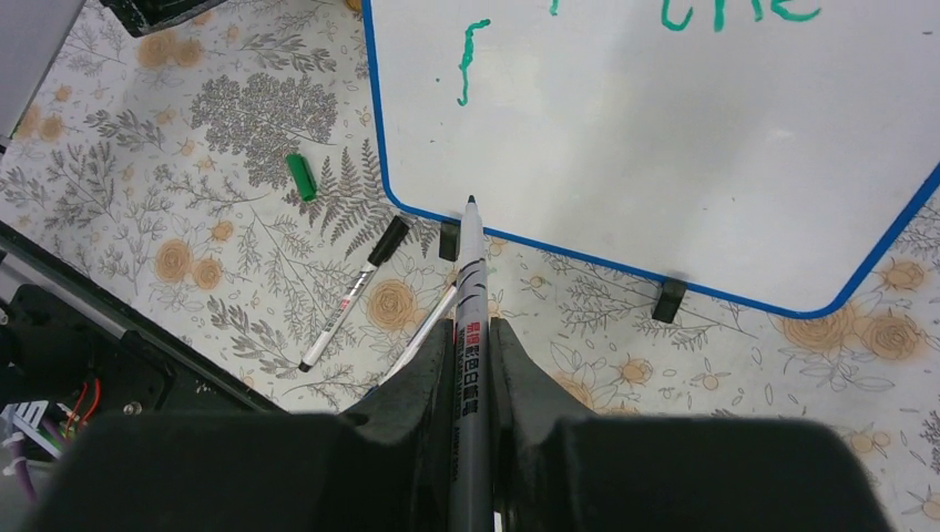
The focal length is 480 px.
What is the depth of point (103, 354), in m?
0.418
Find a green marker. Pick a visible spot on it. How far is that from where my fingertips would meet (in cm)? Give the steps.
Where the fingertips would meet: at (472, 330), depth ≈ 14.9 cm
Green marker: at (302, 172), depth ≈ 39.7 cm
Forward = object depth - fingertip depth = 39.7 - 14.9 = 24.8 cm
Right of the fingertips ≈ -14.3 cm
Down from the fingertips ≈ -10.0 cm
Distance = √(forward² + right² + down²) = √(24.8² + (-14.3)² + (-10.0)²) = 30.3 cm
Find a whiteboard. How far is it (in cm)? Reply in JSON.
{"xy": [703, 154], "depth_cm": 24.9}
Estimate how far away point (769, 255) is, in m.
0.269
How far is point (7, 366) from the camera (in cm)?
34.7
